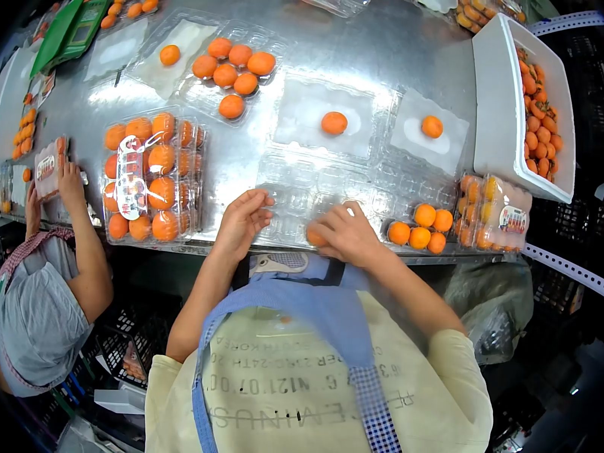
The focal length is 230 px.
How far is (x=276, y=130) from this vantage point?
1.391ft

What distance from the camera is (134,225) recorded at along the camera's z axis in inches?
12.34

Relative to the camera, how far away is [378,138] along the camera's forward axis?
442 millimetres

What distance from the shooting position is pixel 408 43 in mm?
396

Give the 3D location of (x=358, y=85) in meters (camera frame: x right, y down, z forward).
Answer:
(0.116, -0.297, 0.416)

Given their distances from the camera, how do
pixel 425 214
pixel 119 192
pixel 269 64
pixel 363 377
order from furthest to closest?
pixel 425 214 > pixel 269 64 > pixel 119 192 > pixel 363 377

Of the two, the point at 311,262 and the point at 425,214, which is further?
the point at 425,214

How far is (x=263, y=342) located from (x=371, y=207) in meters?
0.36

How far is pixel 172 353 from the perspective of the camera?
0.979 ft

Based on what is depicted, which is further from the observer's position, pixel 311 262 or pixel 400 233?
pixel 400 233

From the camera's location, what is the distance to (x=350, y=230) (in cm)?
37.9

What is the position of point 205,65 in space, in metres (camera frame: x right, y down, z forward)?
(-0.192, -0.312, 0.345)

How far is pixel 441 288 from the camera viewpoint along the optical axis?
65.1 centimetres

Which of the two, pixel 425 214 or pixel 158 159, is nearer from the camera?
pixel 158 159

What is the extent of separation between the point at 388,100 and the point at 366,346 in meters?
0.47

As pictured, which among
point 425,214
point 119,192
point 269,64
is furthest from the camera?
point 425,214

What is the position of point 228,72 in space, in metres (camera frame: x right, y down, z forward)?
(-0.146, -0.297, 0.363)

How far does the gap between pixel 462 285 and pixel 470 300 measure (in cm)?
6.1

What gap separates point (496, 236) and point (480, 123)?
0.30 metres

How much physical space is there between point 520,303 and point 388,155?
683 mm

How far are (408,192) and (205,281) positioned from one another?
44.0 cm

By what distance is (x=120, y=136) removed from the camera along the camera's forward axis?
0.28 meters

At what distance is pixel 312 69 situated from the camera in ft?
1.32
